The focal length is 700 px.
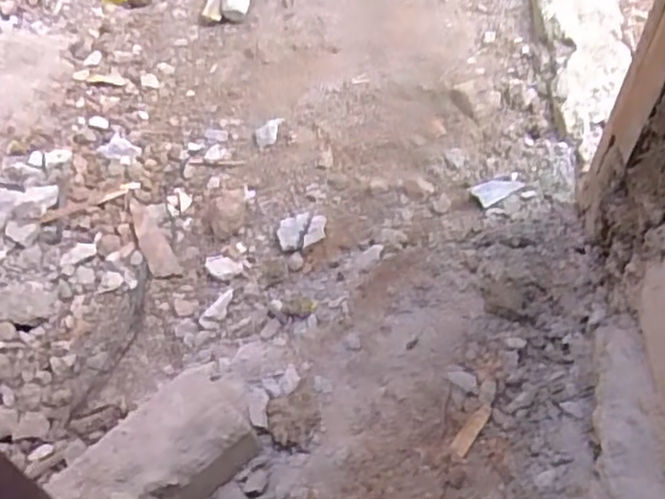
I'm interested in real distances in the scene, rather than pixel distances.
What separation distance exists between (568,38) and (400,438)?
55.2 cm

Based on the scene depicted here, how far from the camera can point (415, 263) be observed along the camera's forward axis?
2.580 feet

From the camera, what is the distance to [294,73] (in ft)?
3.303

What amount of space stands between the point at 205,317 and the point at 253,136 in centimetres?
27.4

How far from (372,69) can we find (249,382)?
1.529 ft

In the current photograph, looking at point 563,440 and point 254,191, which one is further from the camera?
point 254,191

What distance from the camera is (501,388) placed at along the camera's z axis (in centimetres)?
68.5

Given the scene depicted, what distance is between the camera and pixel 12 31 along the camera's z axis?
1.183 metres

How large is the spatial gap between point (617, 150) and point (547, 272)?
0.143 meters

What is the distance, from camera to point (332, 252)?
0.810 metres

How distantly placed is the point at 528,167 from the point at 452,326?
0.741ft

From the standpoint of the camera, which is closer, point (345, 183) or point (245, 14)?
point (345, 183)

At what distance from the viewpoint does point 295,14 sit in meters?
1.047

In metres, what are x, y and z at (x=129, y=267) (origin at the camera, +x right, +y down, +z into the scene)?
(-0.252, 0.022, 0.873)

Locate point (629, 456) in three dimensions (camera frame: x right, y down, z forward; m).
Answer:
(0.245, 0.171, 0.581)

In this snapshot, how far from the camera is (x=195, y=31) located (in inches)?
44.33

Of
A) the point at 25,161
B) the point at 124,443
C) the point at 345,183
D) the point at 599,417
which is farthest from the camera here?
the point at 25,161

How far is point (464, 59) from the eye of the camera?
955 mm

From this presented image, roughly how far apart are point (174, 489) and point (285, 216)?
0.346 meters

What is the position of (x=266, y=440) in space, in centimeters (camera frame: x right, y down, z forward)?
(-6.7, 19.2, 71.1)

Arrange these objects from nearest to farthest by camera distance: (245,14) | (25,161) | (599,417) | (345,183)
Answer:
(599,417)
(345,183)
(25,161)
(245,14)

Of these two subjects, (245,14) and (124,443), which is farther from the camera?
(245,14)

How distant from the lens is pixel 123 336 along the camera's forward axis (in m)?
0.826
